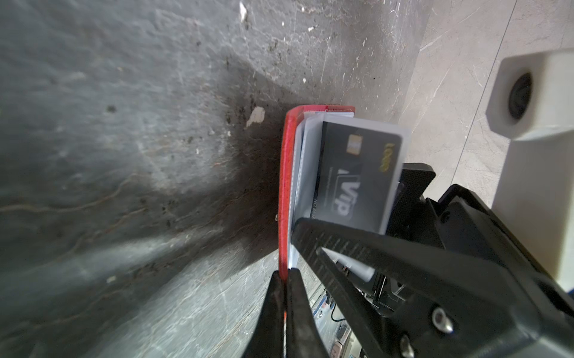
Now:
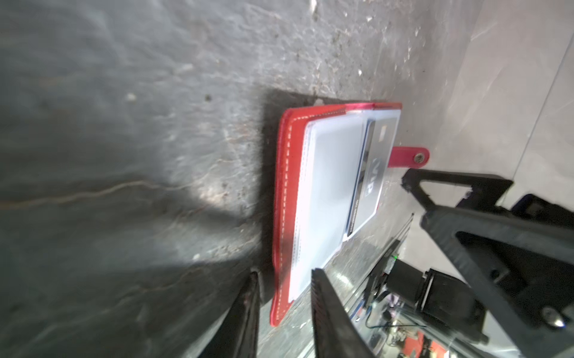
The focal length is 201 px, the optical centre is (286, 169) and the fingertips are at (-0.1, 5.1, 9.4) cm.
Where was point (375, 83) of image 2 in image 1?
[322, 90]
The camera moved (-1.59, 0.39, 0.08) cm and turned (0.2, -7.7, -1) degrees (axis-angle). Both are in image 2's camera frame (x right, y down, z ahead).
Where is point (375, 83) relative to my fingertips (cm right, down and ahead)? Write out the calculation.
Same point in image 1: (322, 90)
Lens distortion: small
With the camera's turn undone = (322, 90) rotated by (-0.2, 7.7, 1) degrees = (352, 89)
Parallax in x = 352 - 375 = -23 px
Pixels from centre = 352 - 286 = 66 px
Depth = (focal length * move right - pixels from centre * move ahead) / parallax = (201 * (-1.59) - 66 * 0.08) / (-23) = (-319.59 - 5.28) / (-23) = -324.87 / (-23) = 14.1 cm
Right of the camera: about 6.3 cm
Down from the camera: about -5.7 cm
From the fingertips = (right, down, depth) - fingertips = (6.3, -5.7, 14.1) - (-0.1, 5.1, 9.4) = (6.4, -10.8, 4.7) cm
Between the fingers? no
